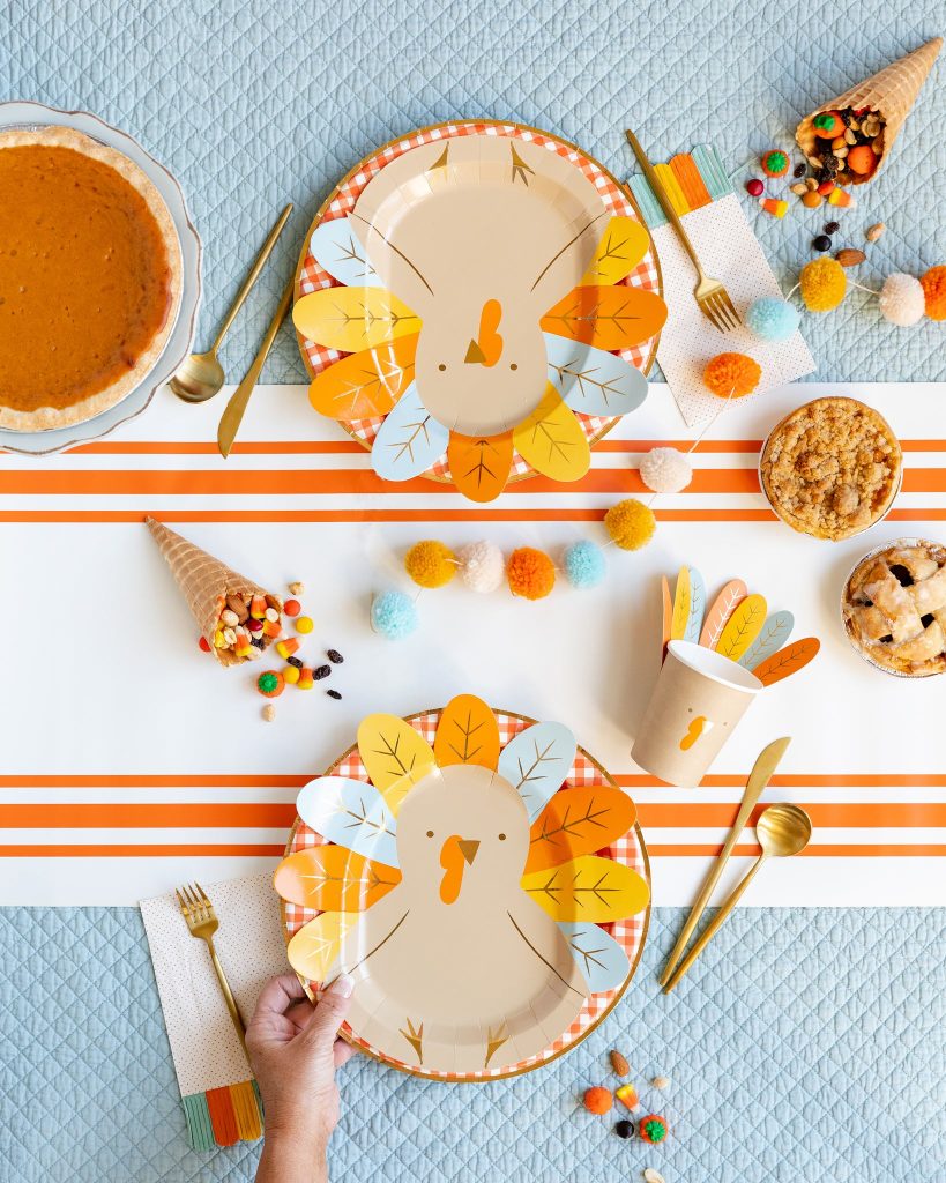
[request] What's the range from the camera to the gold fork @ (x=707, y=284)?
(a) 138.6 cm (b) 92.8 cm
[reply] (b) 92.8 cm
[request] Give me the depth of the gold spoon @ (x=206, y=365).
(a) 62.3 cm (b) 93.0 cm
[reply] (b) 93.0 cm
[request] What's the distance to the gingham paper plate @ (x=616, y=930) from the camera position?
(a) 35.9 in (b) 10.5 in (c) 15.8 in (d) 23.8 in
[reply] (a) 35.9 in
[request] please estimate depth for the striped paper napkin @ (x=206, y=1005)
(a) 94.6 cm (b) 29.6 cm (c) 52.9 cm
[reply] (a) 94.6 cm
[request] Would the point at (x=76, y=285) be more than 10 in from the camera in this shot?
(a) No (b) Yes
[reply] (b) Yes
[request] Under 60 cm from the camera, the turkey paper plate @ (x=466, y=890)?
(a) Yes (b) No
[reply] (b) No
